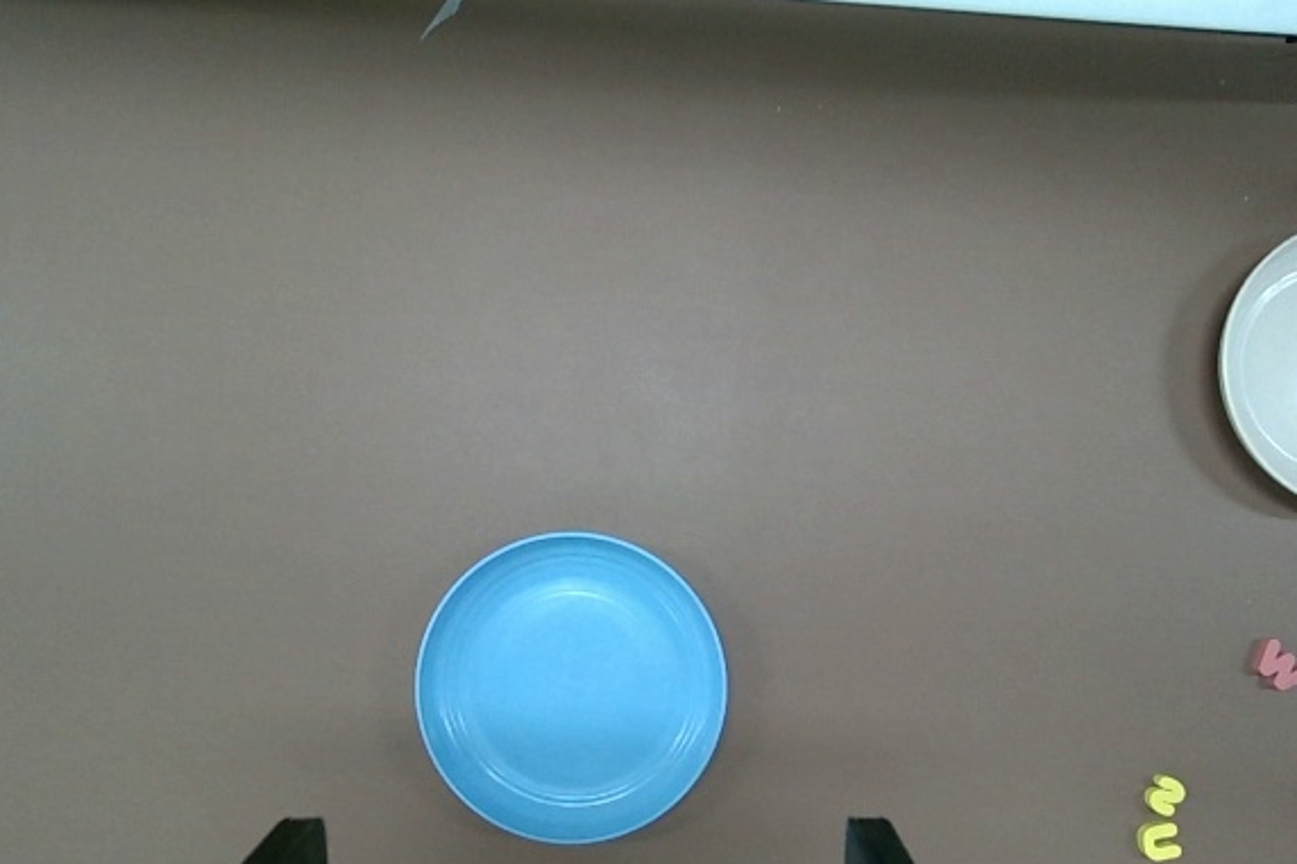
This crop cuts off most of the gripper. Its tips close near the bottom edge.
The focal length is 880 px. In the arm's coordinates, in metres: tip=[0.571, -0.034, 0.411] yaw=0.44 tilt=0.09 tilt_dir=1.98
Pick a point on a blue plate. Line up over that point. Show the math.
Blue plate: pixel (570, 670)
Spot straight below the gripper: (628, 603)
Gap right in the image ≈ -0.039 m
Gap up in the image ≈ -0.043 m
Image right, in the arm's axes = (cos(yaw), sin(yaw)) = (cos(0.44), sin(0.44)) = (0.905, 0.426)
Image up, in the arm's axes = (-sin(yaw), cos(yaw)) = (-0.426, 0.905)
Move = gap right × image right + gap up × image up = -0.039 × (0.905, 0.426) + (-0.043) × (-0.426, 0.905) = (-0.017, -0.056) m
New position = tip + move = (0.571, -0.034) + (-0.017, -0.056) = (0.554, -0.090) m
Length of the move = √((-0.017)² + (-0.056)²) = 0.059 m
Lined up already (within 0.02 m)? 0.059 ≥ 0.02, so no
